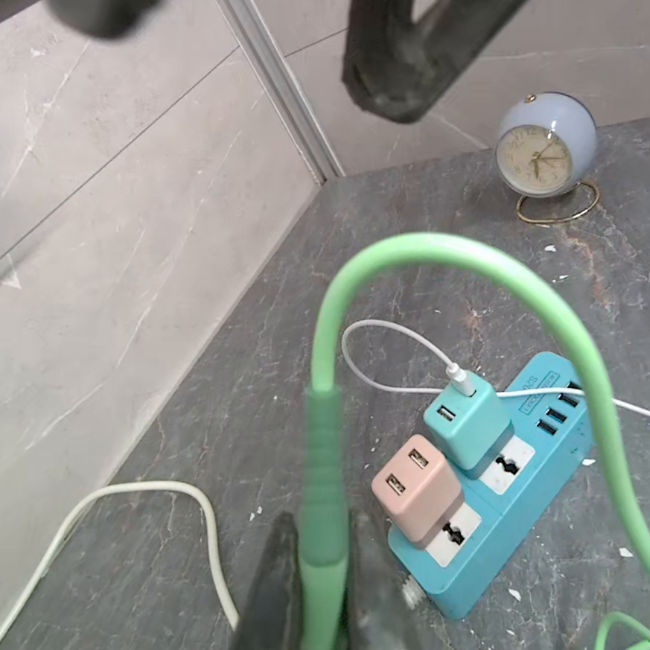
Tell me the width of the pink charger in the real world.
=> 4.1 centimetres
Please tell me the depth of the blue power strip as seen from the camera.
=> 30.6 centimetres
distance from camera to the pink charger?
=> 26.8 centimetres
